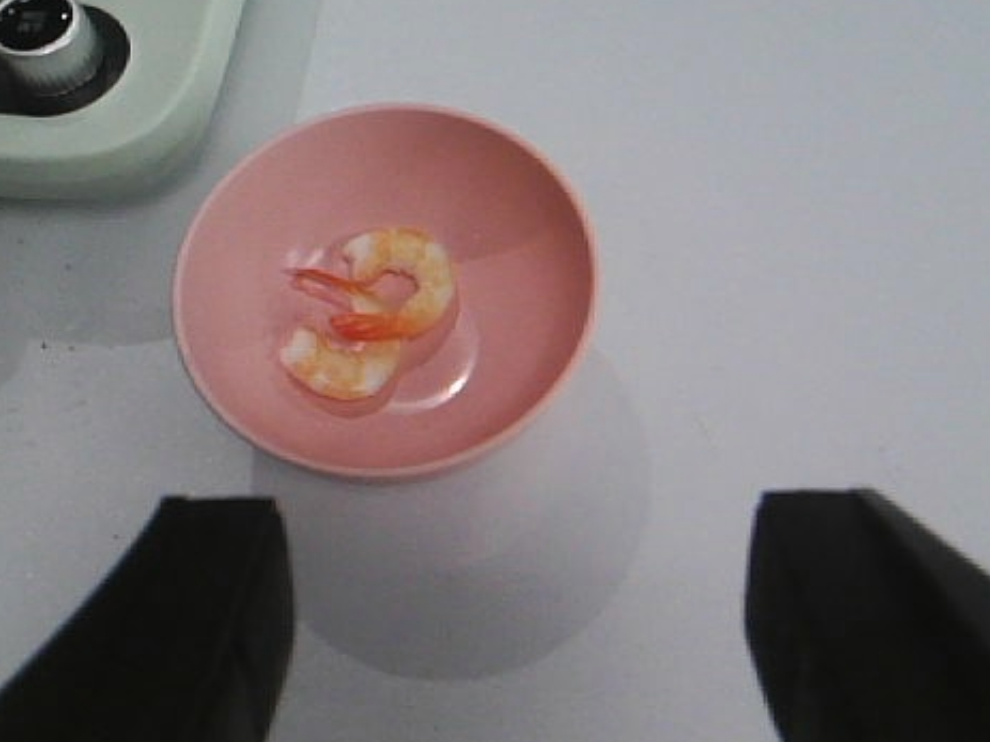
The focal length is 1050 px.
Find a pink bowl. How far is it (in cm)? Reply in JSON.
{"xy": [366, 167], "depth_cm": 37.2}
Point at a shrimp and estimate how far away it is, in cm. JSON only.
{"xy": [334, 371], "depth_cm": 35.7}
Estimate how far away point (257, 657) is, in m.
0.099
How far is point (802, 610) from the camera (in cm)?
9.4
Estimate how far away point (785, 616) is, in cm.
9.9
